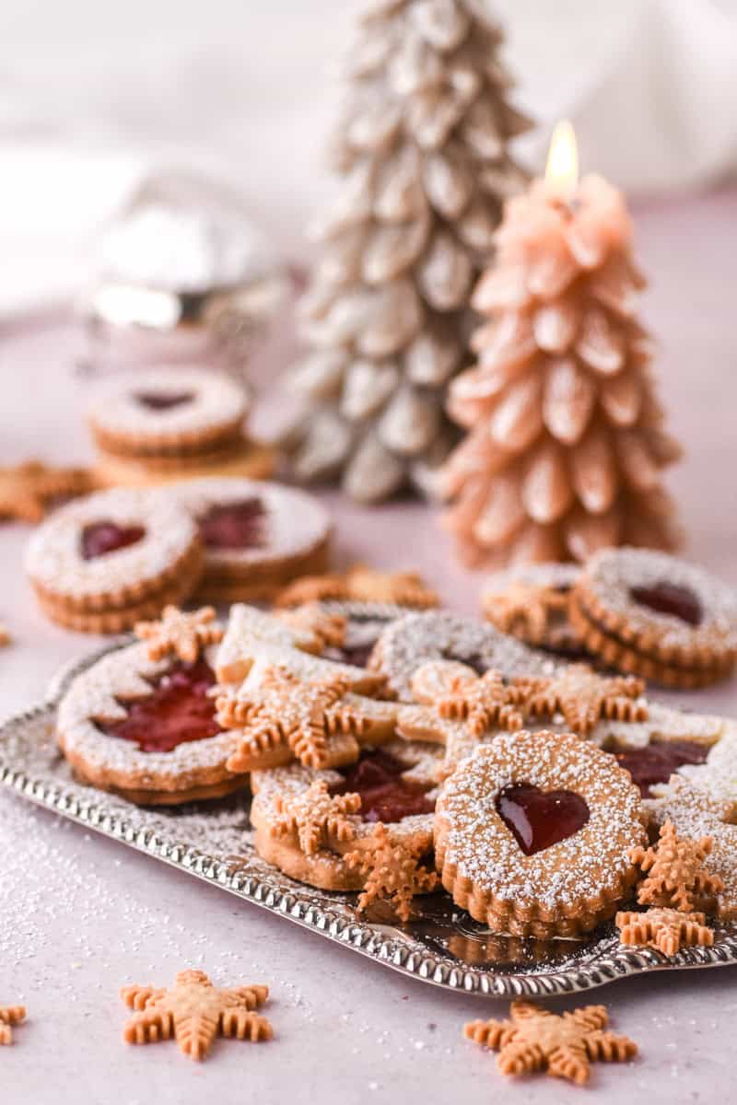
**I need the width of the candle flame at pixel (563, 164). In millimetres, please. Digits only.**
9

**Can you estimate how wide the round jam-filled cookie at pixel (537, 834) actually is, in millimetres? Digits only.**
50

**Longest visible extent of the stack of cookie at pixel (173, 429), in millimetres? Digits only.**
65

**what length is the candle flame at pixel (563, 164)
In millimetres, please. Digits only.**
25

